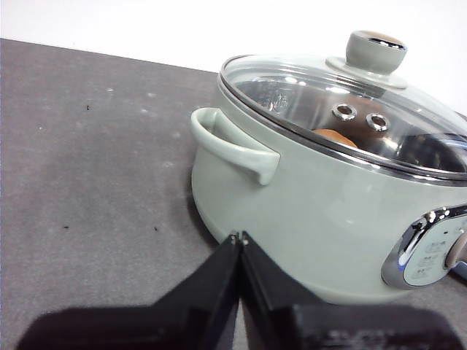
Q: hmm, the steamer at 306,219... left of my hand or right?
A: Right
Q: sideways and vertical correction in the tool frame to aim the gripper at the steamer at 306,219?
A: 0.046m right; 0.037m down
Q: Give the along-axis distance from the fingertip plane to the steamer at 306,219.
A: 0.089m
